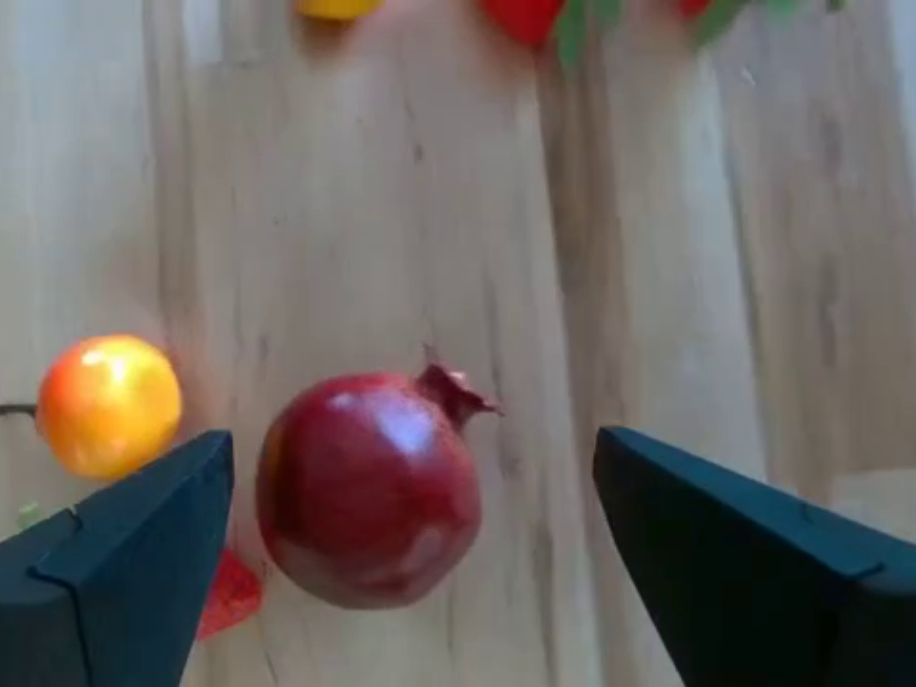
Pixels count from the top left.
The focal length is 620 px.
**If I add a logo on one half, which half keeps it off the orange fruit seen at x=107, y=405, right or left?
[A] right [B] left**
A

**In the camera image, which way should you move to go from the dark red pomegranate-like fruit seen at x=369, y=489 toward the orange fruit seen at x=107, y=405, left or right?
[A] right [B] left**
B

